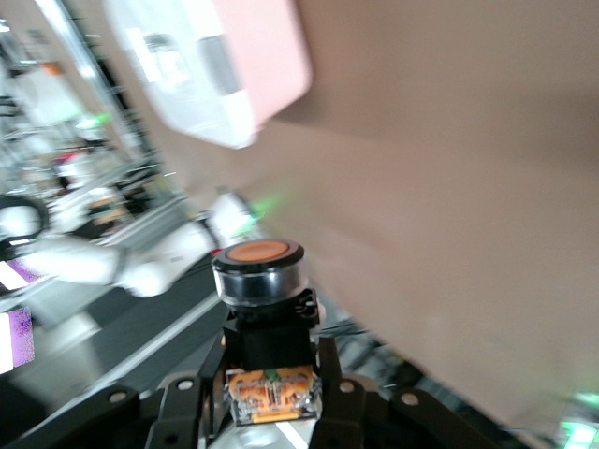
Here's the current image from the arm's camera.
Q: i need the depth for the orange switch at pixel (265, 281)
Report lengths in centimeters.
A: That's 12.2 centimeters.
Q: Camera-to-pixel (376, 94) range (centimeters)?
A: 47.0 centimeters or so.
Q: In this picture, how far from the camera is pixel (496, 295) (centimeters)?
A: About 51.3 centimeters from the camera.
